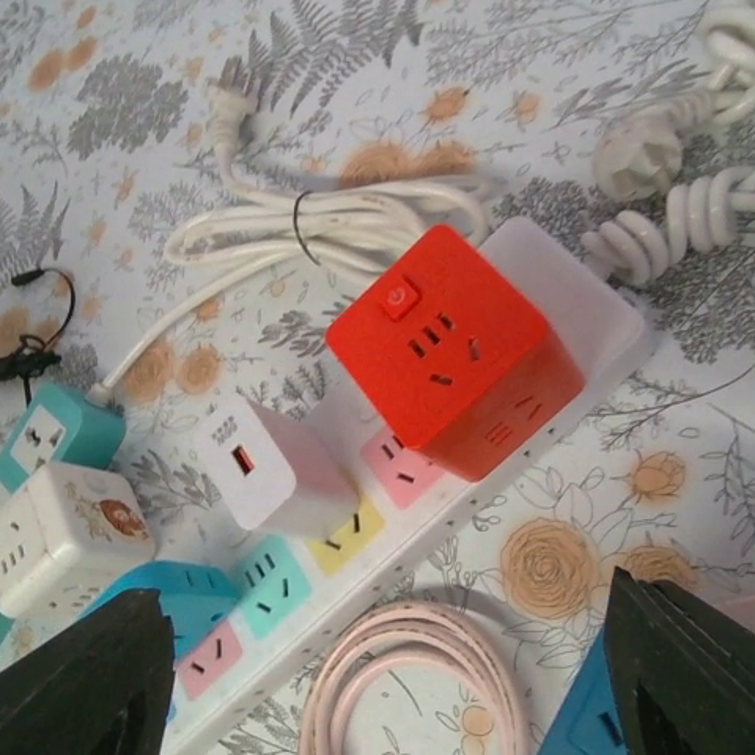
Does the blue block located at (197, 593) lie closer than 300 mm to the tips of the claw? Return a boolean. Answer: True
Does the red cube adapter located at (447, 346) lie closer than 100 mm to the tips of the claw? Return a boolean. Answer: False
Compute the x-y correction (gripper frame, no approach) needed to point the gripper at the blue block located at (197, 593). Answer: Left: 79 mm / down: 114 mm
